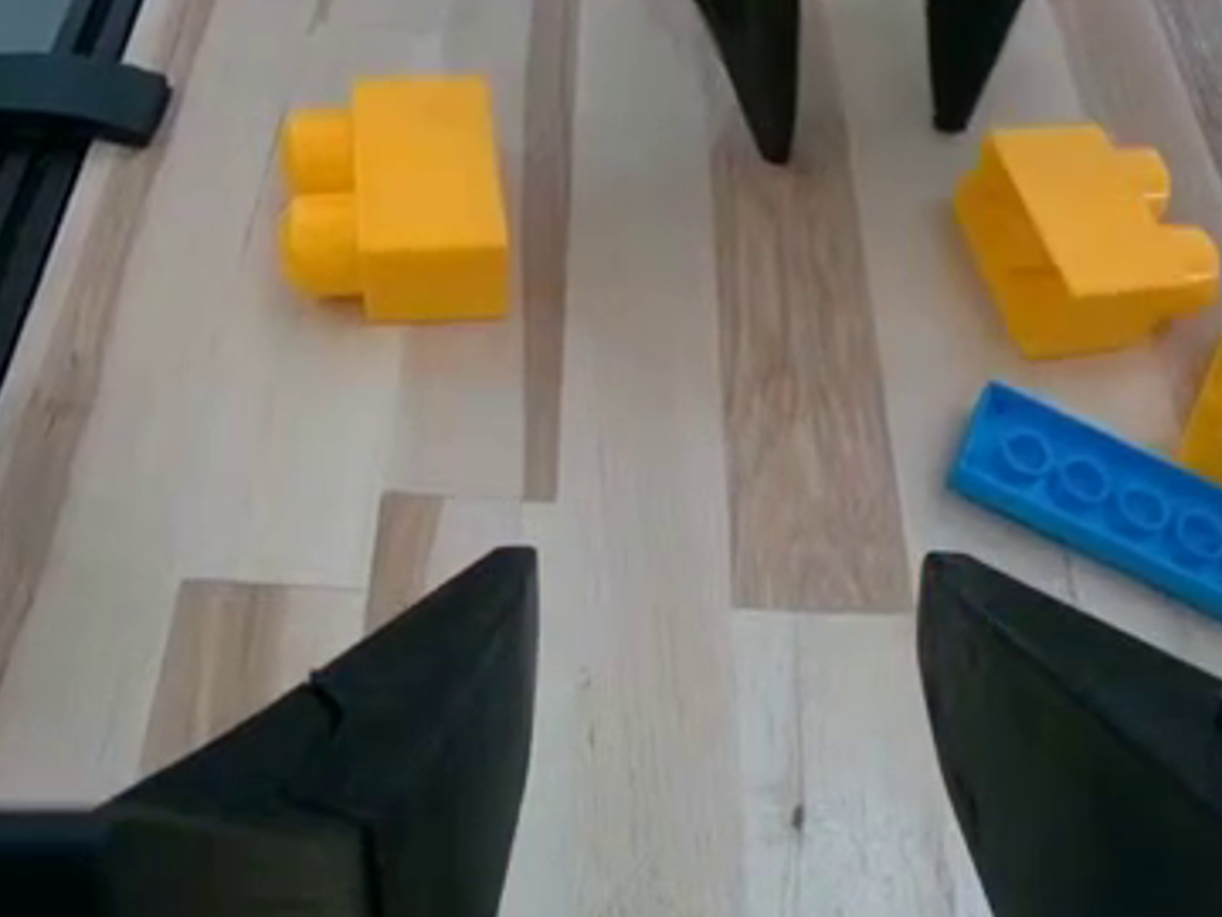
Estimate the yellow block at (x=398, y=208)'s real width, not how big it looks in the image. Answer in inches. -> approximately 2.2 in
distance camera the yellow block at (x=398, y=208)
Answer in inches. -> approximately 11.2 in
